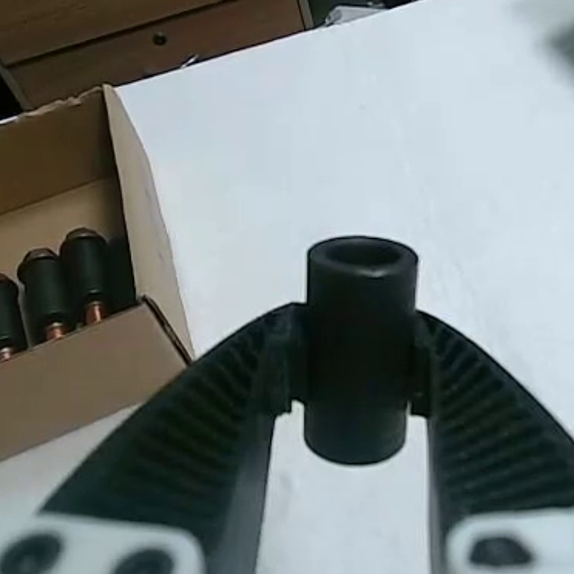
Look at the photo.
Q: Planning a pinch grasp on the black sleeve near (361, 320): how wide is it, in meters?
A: 0.020
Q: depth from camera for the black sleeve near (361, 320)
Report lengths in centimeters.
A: 12.3
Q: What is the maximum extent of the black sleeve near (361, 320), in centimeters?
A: 4.3
